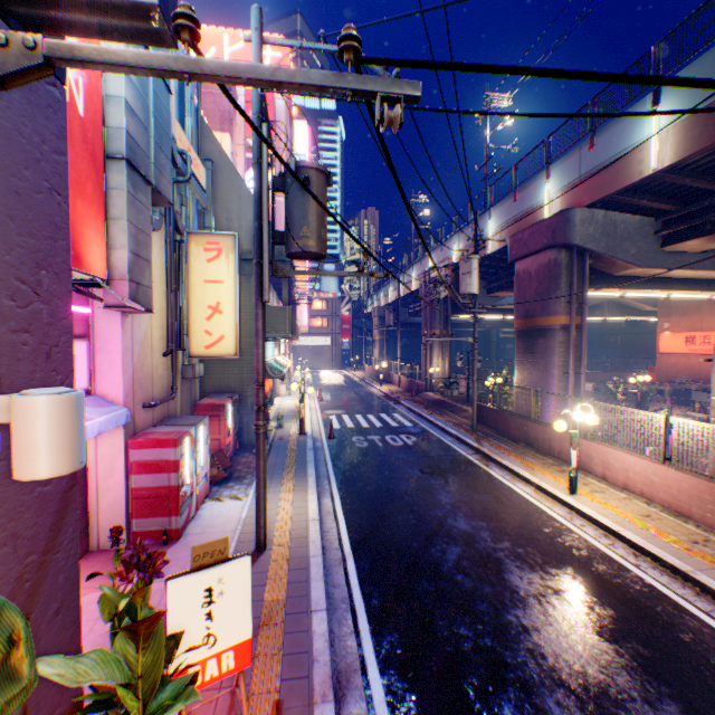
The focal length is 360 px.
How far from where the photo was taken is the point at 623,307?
31.8 m

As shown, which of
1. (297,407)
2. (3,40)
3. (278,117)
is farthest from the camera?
(278,117)

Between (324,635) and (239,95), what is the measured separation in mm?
41497

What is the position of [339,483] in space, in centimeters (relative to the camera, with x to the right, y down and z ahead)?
(-55, 375, 1066)

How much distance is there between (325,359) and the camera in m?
60.7

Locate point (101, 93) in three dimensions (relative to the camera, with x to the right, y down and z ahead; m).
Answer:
(-4.06, -4.18, 5.66)

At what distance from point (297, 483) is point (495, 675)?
660cm

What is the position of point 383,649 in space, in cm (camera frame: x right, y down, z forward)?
(36, 396, 485)

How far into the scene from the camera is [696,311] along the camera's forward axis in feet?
82.8

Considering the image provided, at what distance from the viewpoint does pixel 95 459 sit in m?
6.78

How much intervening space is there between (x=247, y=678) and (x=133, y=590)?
73.5 inches

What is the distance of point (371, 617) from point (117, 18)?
694 centimetres

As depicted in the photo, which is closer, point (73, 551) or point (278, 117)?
point (73, 551)

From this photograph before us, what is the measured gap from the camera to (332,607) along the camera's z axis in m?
5.61

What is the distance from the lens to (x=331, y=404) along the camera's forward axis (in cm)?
2441

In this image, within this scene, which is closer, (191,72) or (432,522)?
(191,72)

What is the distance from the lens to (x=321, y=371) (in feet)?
179

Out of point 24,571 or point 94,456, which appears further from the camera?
point 94,456

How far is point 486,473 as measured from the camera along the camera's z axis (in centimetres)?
1152

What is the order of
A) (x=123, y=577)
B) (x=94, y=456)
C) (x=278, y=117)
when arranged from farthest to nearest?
(x=278, y=117)
(x=94, y=456)
(x=123, y=577)

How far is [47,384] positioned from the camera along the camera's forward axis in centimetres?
223

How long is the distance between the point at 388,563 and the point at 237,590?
3.84 m

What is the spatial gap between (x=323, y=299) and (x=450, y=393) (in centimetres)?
3872
